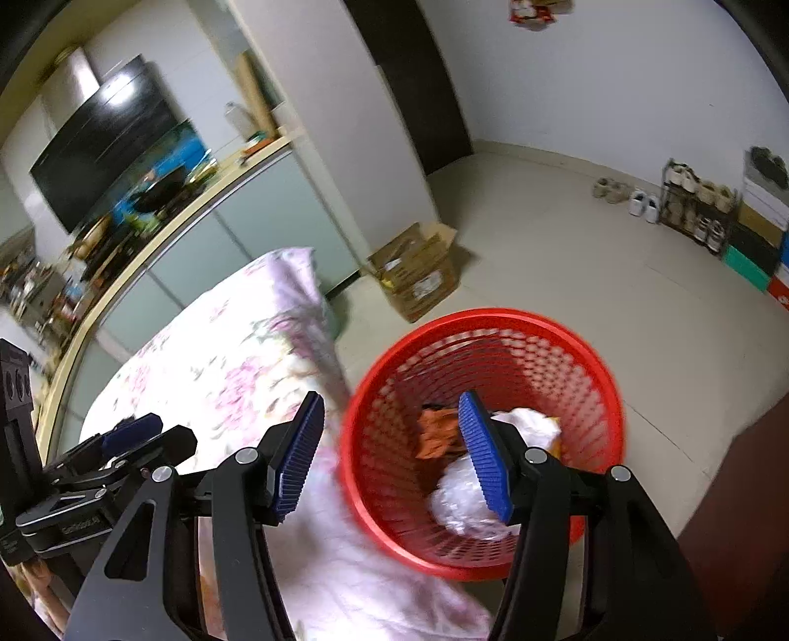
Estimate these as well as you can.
To slip past the red basket located at x=519, y=359 without contact, should the gripper travel along the right or left part of the frame? left
If the photo were rotated a quarter turn counterclockwise, would the red basket located at x=519, y=359 end up nearer the bottom or top? top
